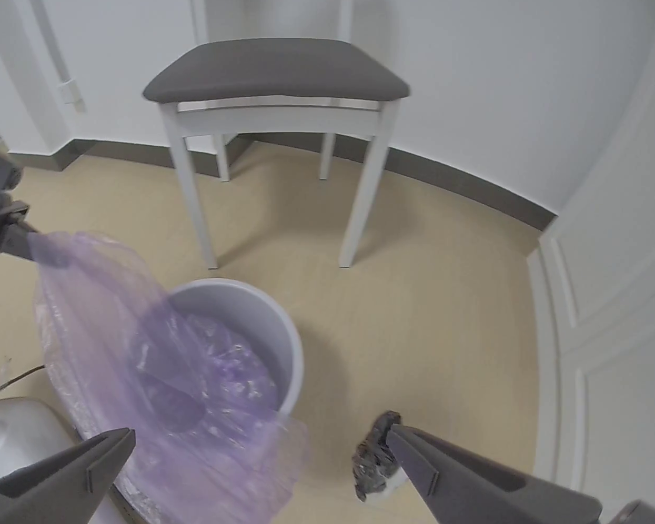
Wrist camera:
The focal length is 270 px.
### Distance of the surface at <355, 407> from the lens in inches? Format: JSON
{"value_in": 19.6}

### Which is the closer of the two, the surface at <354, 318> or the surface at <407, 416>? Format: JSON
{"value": "surface at <407, 416>"}

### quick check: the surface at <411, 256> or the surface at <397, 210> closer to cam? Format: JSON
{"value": "surface at <411, 256>"}

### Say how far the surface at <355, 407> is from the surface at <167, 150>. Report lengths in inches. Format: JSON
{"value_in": 38.7}

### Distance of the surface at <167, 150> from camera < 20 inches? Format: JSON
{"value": false}

